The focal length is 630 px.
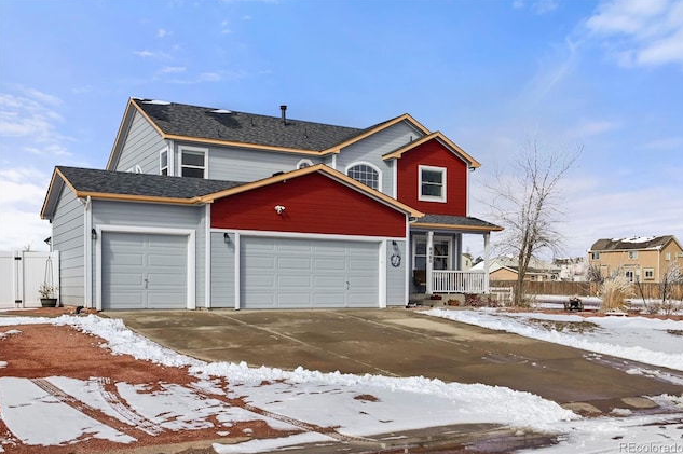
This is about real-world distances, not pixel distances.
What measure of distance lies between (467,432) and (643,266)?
223 ft

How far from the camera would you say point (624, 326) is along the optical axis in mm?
17279

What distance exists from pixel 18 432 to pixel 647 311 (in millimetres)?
22897

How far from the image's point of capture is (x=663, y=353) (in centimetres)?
1325

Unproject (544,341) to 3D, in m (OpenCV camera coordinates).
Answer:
(4.68, 2.64, 14.43)

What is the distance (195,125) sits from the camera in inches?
913

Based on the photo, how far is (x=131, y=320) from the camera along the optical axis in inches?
583

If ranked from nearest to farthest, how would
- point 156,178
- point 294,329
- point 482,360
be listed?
point 482,360
point 294,329
point 156,178

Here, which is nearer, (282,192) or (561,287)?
(282,192)

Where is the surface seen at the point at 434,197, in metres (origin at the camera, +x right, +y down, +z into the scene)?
(3.84, -1.21, 25.88)

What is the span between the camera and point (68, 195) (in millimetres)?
18833

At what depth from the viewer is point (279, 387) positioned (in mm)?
9153

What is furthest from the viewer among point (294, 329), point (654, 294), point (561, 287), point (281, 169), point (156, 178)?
point (561, 287)

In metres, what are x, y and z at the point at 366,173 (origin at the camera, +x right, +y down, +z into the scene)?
(0.99, -2.15, 24.90)

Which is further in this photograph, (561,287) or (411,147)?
(561,287)

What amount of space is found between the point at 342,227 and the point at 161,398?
12.3 metres

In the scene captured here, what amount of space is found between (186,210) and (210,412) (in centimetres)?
1092

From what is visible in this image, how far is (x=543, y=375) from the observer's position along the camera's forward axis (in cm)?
1095

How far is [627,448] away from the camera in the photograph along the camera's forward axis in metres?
6.65

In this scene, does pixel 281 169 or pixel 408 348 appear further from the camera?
pixel 281 169

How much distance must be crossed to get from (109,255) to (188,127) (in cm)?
747

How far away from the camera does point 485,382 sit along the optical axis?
10223 mm

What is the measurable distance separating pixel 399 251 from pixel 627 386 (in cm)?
1110
